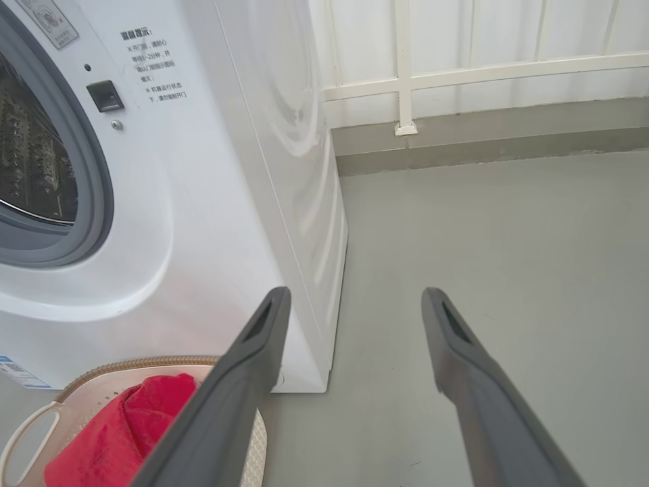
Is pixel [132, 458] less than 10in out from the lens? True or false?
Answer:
false
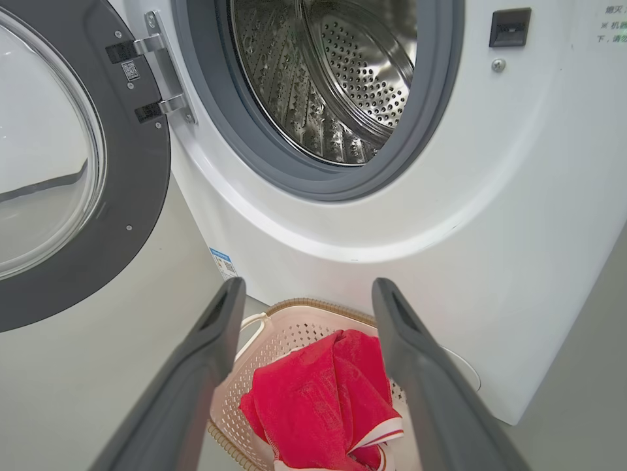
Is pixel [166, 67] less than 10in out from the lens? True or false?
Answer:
false
